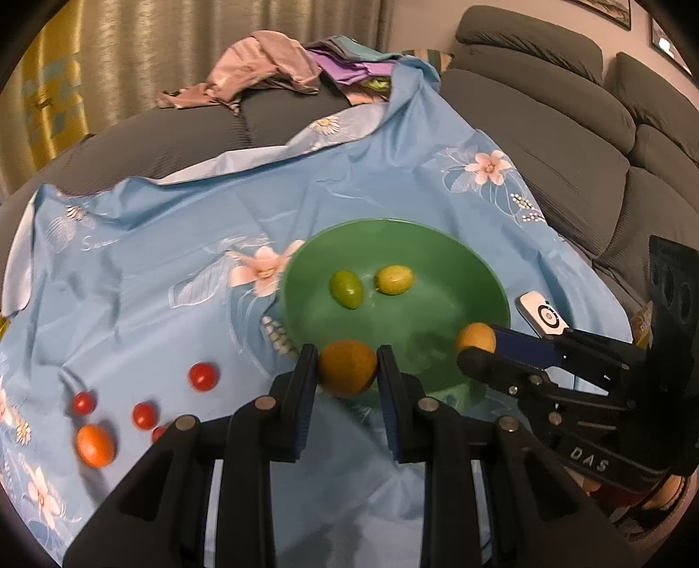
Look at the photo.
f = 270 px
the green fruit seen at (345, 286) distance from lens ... 28.9 cm
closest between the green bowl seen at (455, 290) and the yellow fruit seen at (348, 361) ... the yellow fruit
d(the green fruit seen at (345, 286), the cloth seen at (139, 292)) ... 27.5 cm
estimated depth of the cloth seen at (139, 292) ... 27.4 cm
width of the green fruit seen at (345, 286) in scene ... 4.3 cm
